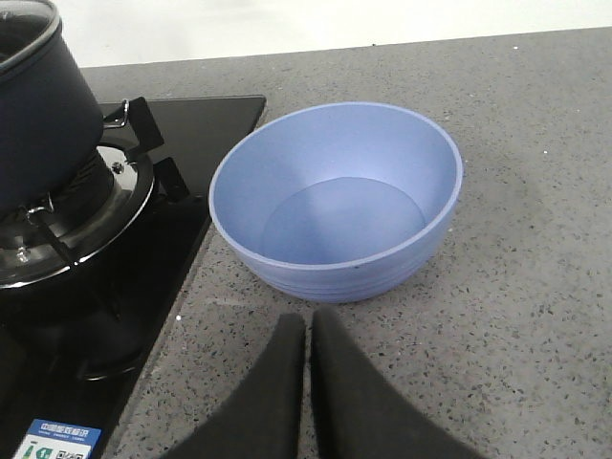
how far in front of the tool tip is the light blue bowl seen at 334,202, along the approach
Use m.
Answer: Around 0.229 m to go.
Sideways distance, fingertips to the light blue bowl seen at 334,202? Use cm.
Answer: From here, 2.1 cm right.
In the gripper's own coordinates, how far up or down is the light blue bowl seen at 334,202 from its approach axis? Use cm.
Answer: It's 3.8 cm down in the gripper's frame.
